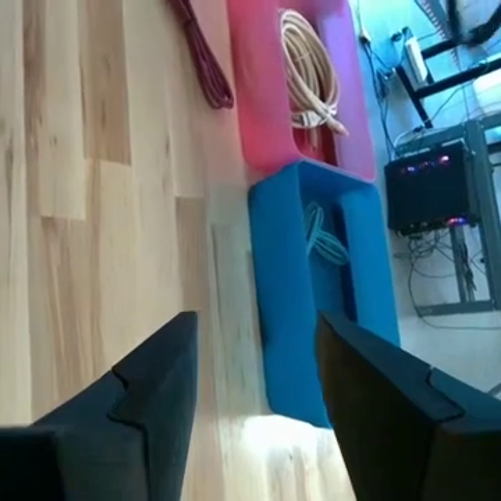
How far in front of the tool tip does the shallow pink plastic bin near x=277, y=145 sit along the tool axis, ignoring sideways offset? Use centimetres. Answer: About 35.9cm
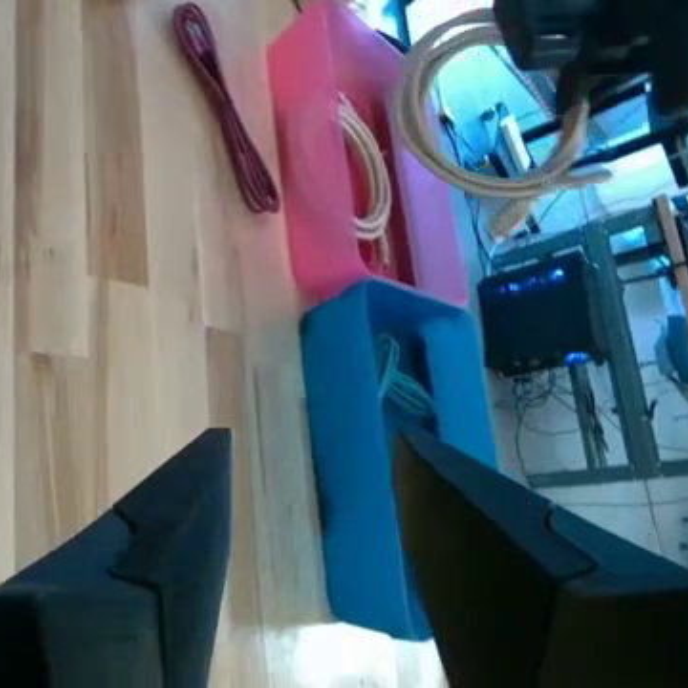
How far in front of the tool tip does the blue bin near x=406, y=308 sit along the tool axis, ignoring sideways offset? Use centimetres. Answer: About 41.7cm
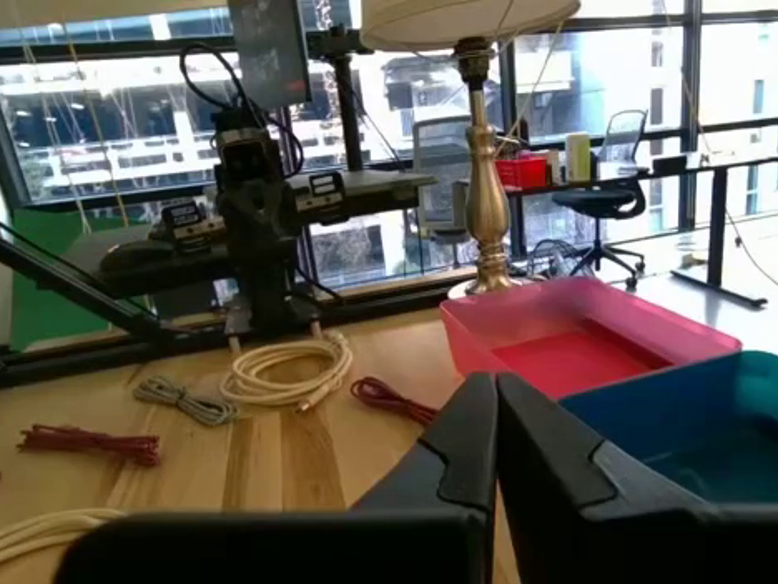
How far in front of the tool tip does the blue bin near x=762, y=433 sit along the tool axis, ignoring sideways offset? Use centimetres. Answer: About 24.6cm
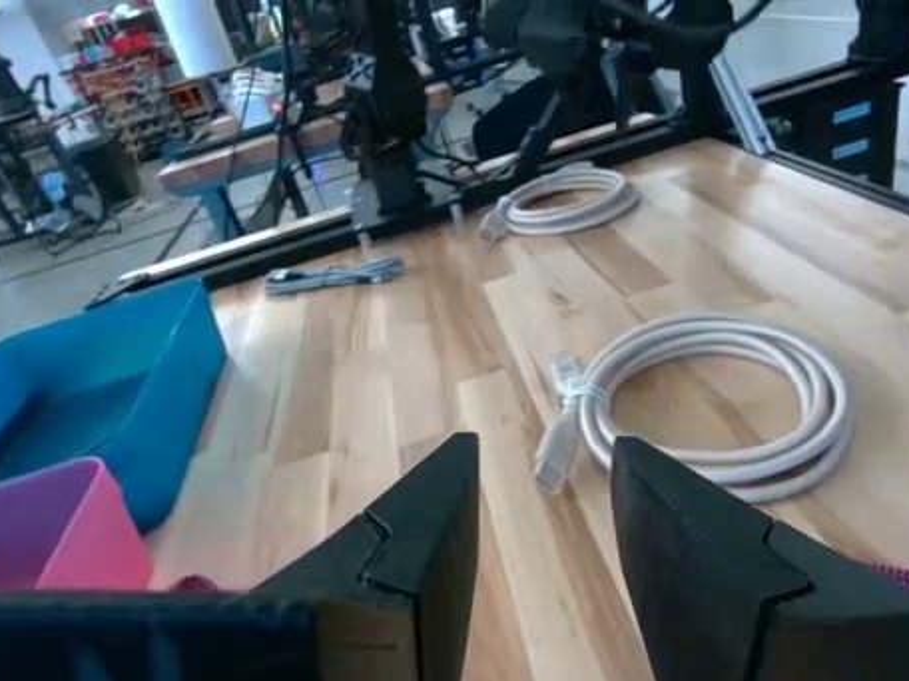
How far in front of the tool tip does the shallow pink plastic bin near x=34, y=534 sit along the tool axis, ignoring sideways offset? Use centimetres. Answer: About 20.2cm
